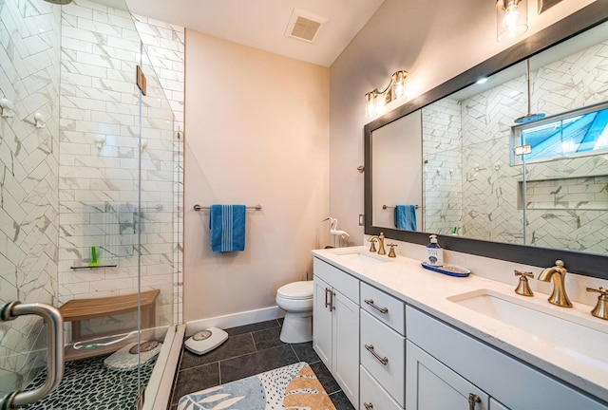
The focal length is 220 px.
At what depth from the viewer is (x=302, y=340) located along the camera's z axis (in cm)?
186

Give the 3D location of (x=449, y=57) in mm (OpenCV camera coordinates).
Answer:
(854, -865, 1263)

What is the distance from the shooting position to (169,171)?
6.22ft

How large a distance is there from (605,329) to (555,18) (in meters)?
1.13

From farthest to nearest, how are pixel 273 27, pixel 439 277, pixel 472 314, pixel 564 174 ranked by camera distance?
pixel 273 27
pixel 439 277
pixel 564 174
pixel 472 314

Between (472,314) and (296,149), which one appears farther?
(296,149)

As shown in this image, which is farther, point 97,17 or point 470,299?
point 97,17

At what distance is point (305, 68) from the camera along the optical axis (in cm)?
243

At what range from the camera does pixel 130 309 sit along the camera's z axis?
1411 mm

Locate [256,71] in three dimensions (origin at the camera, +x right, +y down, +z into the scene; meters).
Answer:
(-0.48, -1.38, 2.22)

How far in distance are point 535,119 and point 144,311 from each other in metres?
2.40

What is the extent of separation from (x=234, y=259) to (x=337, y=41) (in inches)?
94.5

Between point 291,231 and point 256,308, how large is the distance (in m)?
0.87

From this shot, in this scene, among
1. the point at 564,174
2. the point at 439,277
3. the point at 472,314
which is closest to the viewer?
the point at 472,314

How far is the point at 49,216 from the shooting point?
1.37 meters

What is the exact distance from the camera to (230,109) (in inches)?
83.5

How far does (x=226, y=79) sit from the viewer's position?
2.11 m

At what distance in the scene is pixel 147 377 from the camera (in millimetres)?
1298

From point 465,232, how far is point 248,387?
1624 millimetres

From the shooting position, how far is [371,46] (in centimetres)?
186

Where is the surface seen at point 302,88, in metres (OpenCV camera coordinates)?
(-0.02, -1.30, 2.41)

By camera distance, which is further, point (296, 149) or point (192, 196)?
point (296, 149)

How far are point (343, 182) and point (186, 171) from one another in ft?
5.01
